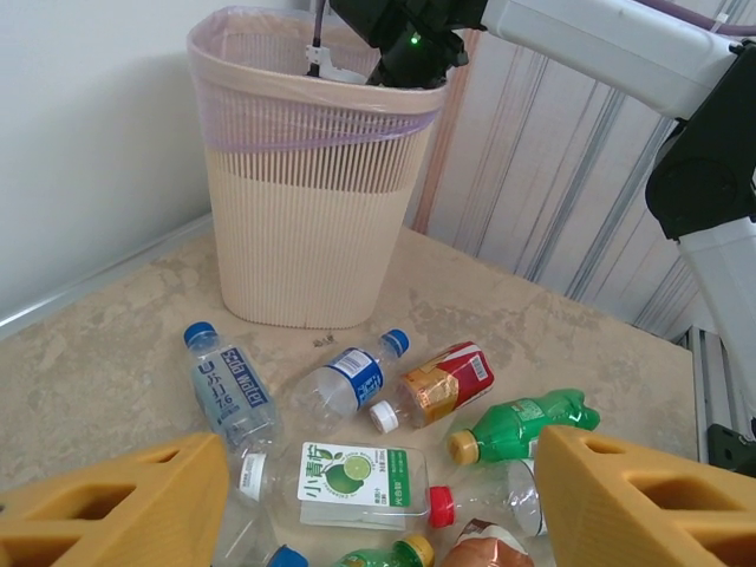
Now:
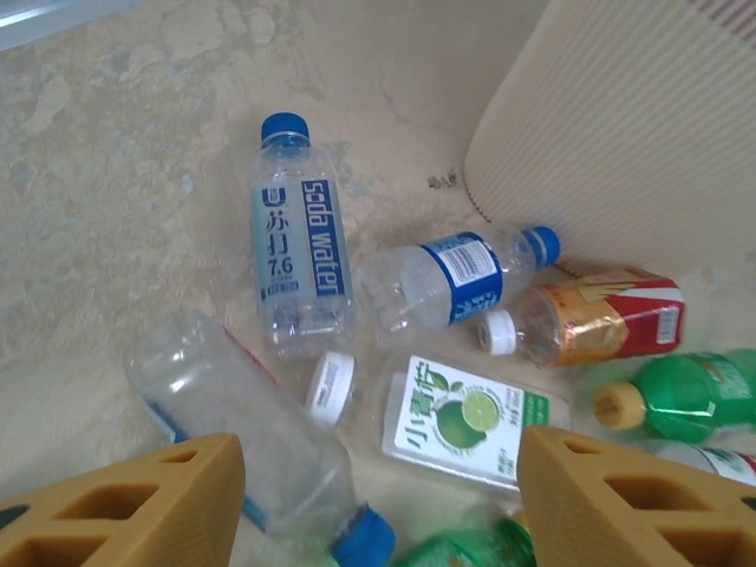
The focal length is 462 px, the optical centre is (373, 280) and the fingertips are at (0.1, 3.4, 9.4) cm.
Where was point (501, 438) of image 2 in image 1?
[375, 482]
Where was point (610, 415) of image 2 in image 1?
[457, 454]
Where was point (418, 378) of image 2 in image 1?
[310, 455]
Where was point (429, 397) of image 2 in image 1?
[319, 465]
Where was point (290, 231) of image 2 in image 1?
[223, 381]
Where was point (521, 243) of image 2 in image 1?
[383, 343]
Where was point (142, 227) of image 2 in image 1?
[117, 412]
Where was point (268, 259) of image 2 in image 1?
[215, 400]
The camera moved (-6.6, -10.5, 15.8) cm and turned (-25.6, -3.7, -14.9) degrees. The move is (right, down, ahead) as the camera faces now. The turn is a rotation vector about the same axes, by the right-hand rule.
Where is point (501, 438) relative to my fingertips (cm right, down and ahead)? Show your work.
Match in image 1: (375, 482)
Lens distortion: small
With the camera's turn undone = (375, 482) rotated by (25.6, 3.7, 14.9) degrees = (382, 264)
Parallax in y = 264 - 438 = -174 px
Pixels from centre = 264 - 280 = -16 px
Depth = (focal length * move down - pixels from centre * move ahead) / parallax = (462 * (-10.5) - (-16) * 15.8) / (-174) = (-4851 - (-252.8)) / (-174) = -4598.2 / (-174) = 26.4 cm
Right of the camera = (x - centre x) * depth / focal length = (501 - 373) * 26.4 / 462 = 7.3 cm
Down from the camera = (y - centre y) * depth / focal length = (438 - 280) * 26.4 / 462 = 9.0 cm
Offset = (right, down, depth) - fingertips = (7.3, 9.0, 26.4) - (0.1, 3.4, 9.4) = (7.2, 5.6, 17.0) cm
Is that point where the fingertips would close? no
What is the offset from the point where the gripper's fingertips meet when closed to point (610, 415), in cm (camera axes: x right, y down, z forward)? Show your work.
Match in image 1: (457, 454)
Lens distortion: small
With the camera's turn undone = (457, 454) rotated by (25.6, 3.7, 14.9) degrees = (462, 261)
Parallax in y = 261 - 415 = -154 px
Pixels from centre = 261 - 280 = -19 px
Depth = (focal length * move down - pixels from centre * move ahead) / parallax = (462 * (-10.5) - (-19) * 15.8) / (-154) = (-4851 - (-300.2)) / (-154) = -4550.8 / (-154) = 29.6 cm
Right of the camera ~ 15.4 cm
Down from the camera ~ 8.7 cm
Offset = (right, down, depth) - fingertips = (15.4, 8.7, 29.6) - (0.1, 3.4, 9.4) = (15.3, 5.3, 20.2) cm
Is that point where the fingertips would close? no
